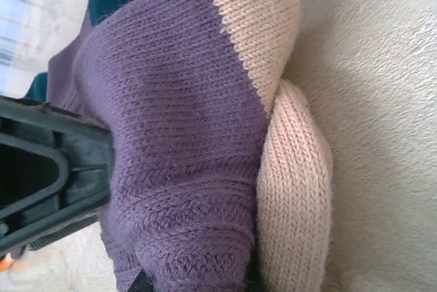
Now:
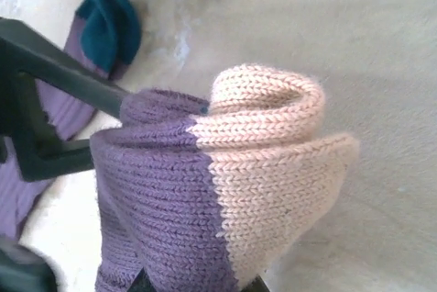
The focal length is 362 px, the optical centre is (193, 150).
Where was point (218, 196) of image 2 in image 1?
moved
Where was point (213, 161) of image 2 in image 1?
moved
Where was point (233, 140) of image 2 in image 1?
moved
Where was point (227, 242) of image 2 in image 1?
moved
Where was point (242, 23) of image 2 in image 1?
out of view
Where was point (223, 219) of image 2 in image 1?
moved
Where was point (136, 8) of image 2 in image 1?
out of view
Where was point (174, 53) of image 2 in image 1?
hidden
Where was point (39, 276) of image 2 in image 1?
on the gripper
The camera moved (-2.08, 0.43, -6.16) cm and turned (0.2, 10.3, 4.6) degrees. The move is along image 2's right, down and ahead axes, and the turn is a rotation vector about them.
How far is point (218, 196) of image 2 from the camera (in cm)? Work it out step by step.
In image 1: it moved, so can't triangulate
Estimated depth ~ 6.0 cm
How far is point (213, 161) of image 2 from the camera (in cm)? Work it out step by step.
In image 1: it moved, so can't triangulate
Estimated depth ~ 5.9 cm
